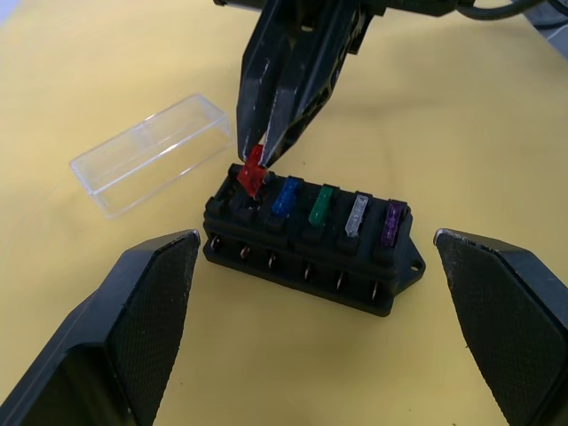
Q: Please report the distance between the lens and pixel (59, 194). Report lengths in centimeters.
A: 21.9
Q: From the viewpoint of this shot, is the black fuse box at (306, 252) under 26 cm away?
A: yes
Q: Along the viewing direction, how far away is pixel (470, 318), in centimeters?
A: 8.5
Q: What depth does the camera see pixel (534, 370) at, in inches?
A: 2.5
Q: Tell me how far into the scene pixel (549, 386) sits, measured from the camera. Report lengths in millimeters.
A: 60
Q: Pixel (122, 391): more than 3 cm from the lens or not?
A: yes
